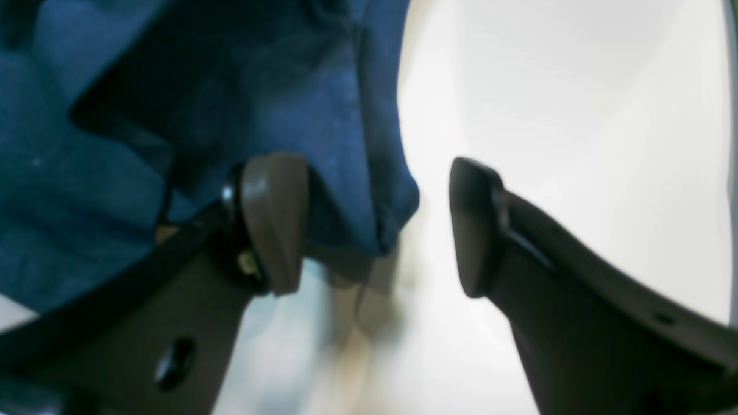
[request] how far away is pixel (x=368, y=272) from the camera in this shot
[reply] ~13.3 cm.
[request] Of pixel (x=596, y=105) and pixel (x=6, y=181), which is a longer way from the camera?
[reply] Pixel (x=596, y=105).
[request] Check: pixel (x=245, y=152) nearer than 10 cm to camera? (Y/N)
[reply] N.
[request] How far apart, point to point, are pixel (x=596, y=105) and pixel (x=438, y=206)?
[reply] ~9.3 cm.
